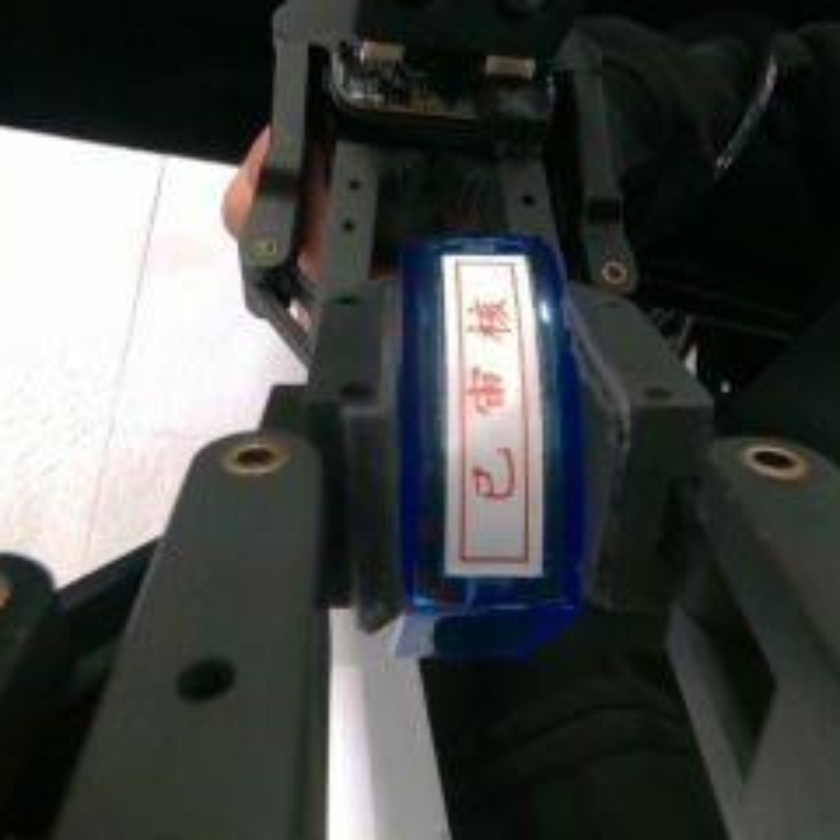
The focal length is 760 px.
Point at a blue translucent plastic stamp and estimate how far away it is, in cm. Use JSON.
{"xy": [488, 383], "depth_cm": 9.6}
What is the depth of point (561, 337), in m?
0.101
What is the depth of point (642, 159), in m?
0.310
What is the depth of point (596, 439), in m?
0.092
